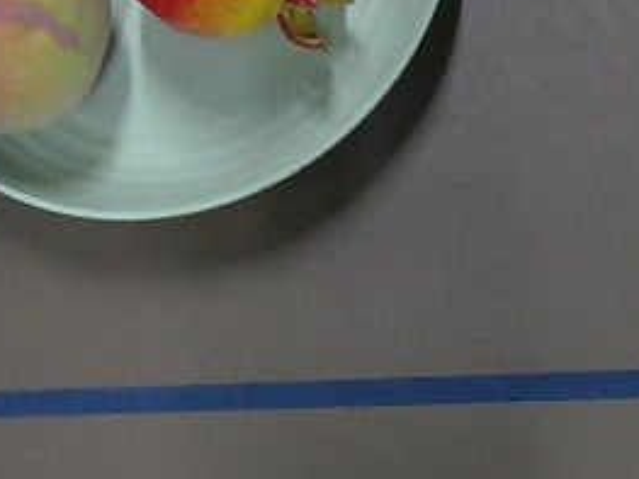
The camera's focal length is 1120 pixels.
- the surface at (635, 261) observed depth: 389 millimetres
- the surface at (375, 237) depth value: 410 millimetres
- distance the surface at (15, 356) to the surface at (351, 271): 132 millimetres
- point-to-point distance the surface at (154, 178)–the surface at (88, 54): 50 millimetres
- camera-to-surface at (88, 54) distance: 409 millimetres
